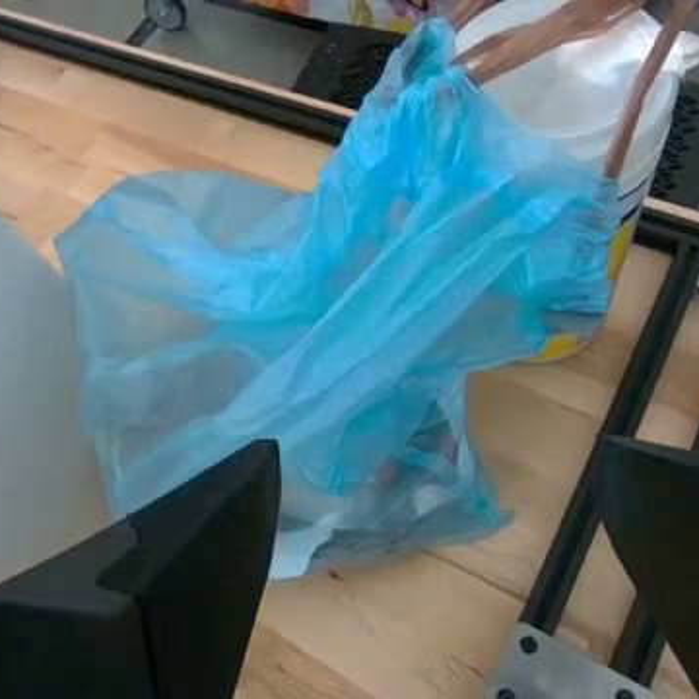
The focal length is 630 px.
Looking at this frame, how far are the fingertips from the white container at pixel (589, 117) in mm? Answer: 205 millimetres
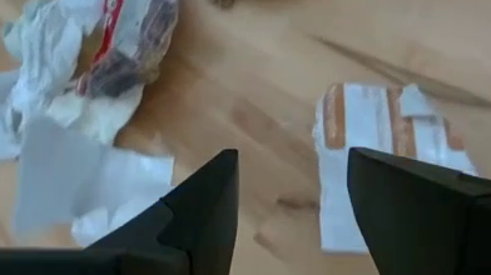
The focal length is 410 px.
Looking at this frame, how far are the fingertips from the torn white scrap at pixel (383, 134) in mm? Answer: 91 millimetres
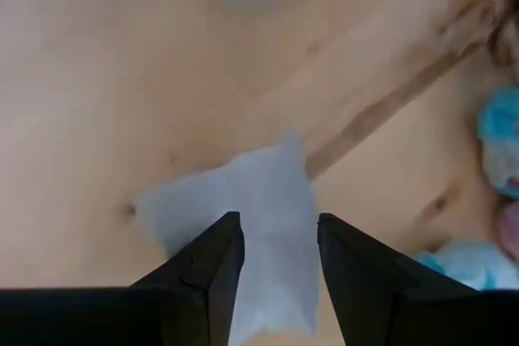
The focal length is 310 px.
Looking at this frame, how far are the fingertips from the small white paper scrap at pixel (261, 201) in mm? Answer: 26 millimetres
